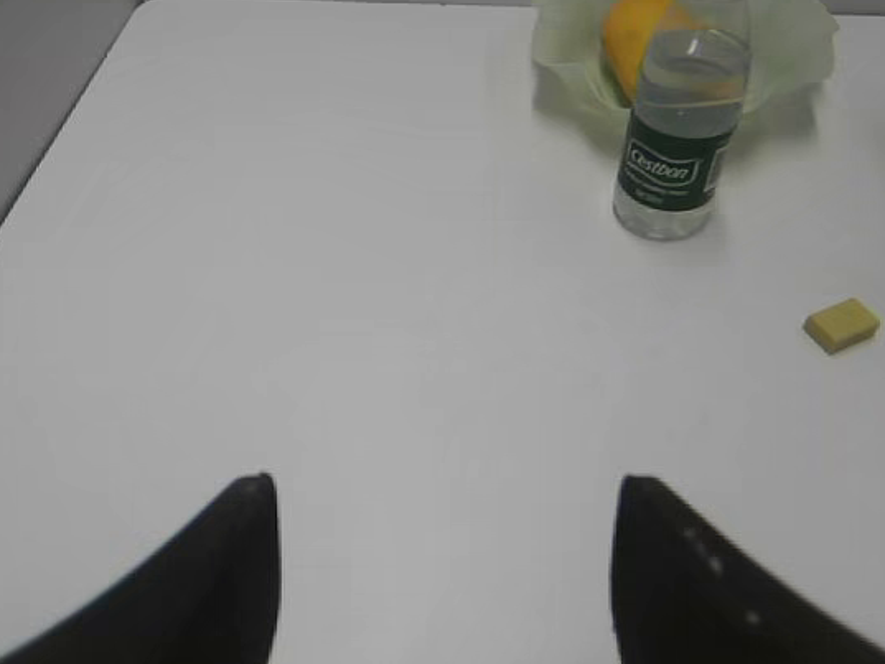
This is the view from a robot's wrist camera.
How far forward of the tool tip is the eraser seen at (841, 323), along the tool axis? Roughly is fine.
I'd say 12 inches.
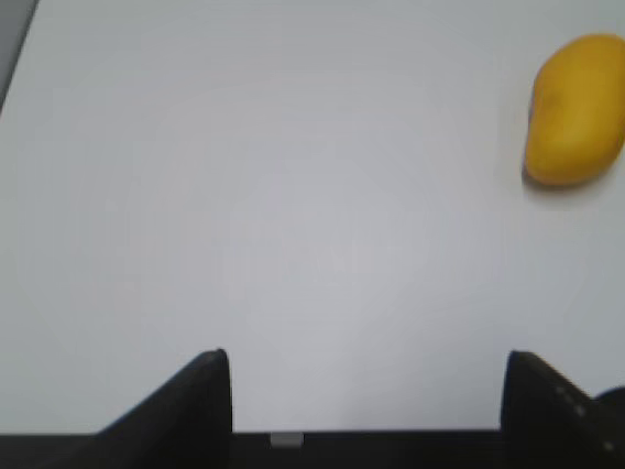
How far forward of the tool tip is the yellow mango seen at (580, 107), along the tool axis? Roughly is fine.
I'd say 10 inches.
